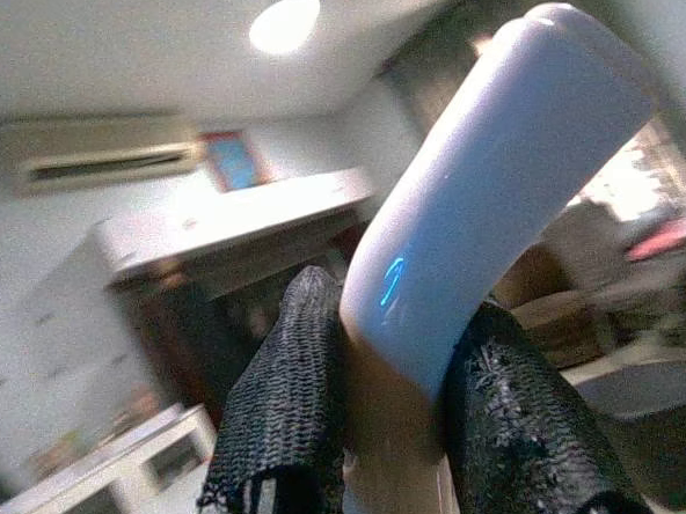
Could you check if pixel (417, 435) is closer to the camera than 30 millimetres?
No
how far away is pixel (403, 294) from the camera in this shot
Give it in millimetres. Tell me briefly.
The z-distance from the camera to pixel (403, 294) is 71 millimetres.
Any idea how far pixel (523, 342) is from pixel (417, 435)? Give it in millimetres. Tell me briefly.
Pixel (523, 342) and pixel (417, 435) are 23 millimetres apart.
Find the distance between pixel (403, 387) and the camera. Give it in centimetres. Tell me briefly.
Looking through the camera, pixel (403, 387) is about 7.3 centimetres away.
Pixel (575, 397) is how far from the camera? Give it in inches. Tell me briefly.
The z-distance from the camera to pixel (575, 397) is 2.4 inches.
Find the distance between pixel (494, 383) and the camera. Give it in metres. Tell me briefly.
From the viewpoint of this photo, pixel (494, 383) is 0.061 metres away.
